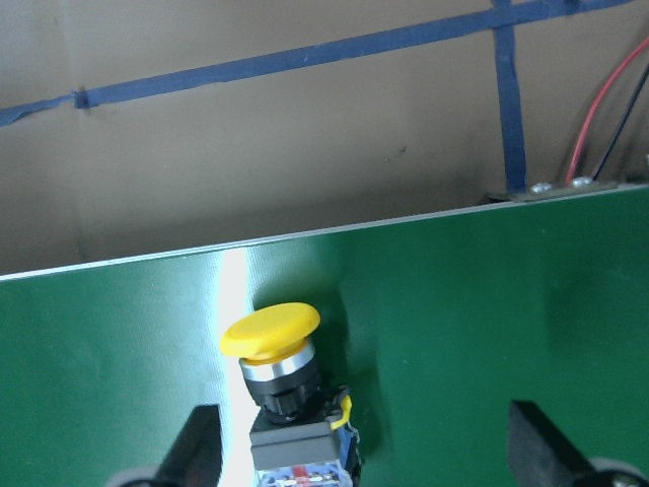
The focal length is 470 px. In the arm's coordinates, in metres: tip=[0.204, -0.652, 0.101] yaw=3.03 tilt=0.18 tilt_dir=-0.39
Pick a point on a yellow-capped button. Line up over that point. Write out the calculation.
Yellow-capped button: pixel (271, 334)
Going straight down, the gripper lands at: (370, 376)
Offset right in the picture ≈ -0.034 m
Offset up in the picture ≈ 0.025 m
Picture right, in the arm's axes = (cos(yaw), sin(yaw)) = (cos(3.03), sin(3.03)) = (-0.994, 0.111)
Picture up, in the arm's axes = (-sin(yaw), cos(yaw)) = (-0.111, -0.994)
Move = offset right * picture right + offset up * picture up = -0.034 * (-0.994, 0.111) + 0.025 * (-0.111, -0.994) = (0.031, -0.029) m
New position = tip + move = (0.204, -0.652) + (0.031, -0.029) = (0.235, -0.681) m
Distance to move = sqrt(0.031^2 + (-0.029)^2) = 0.042 m
Already lined up (within 0.02 m)? 0.042 >= 0.02, so no
